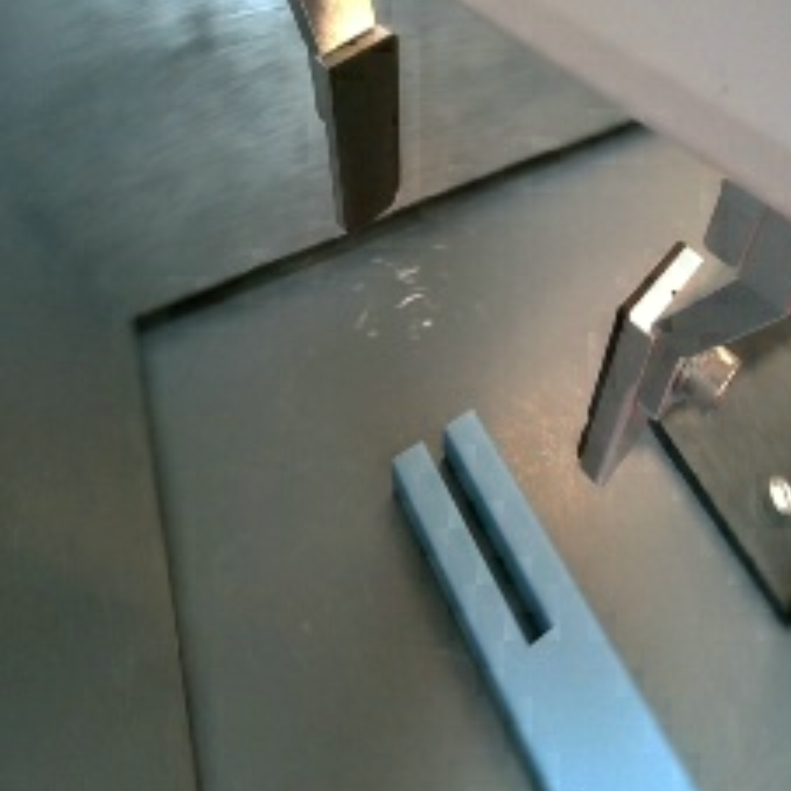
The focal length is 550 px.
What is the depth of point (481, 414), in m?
0.251
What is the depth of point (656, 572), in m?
0.216
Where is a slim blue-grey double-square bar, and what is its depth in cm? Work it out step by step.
Pixel: (610, 778)
Edge pixels: (498, 697), (604, 635)
Span in pixels = √((604 - 498)² + (697 - 635)²) = 123 px
Actual span ≈ 4.0 cm
Distance = focal length × actual span / span in pixels = 550 × 4.0 / 123 = 17.9 cm
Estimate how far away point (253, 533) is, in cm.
22.3
